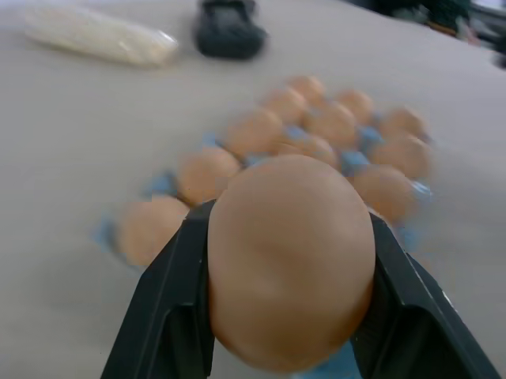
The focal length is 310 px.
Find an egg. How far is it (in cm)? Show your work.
Location: (290, 237)
Edges: (209, 264), (374, 264)
Size in the image = 374 - 209 = 165 px
Actual size ≈ 3.5 cm
Distance = focal length * actual size / size in the image = 310 * 3.5 / 165 = 6.6 cm
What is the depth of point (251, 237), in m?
0.062
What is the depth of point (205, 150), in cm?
20.3
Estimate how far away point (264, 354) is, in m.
0.062
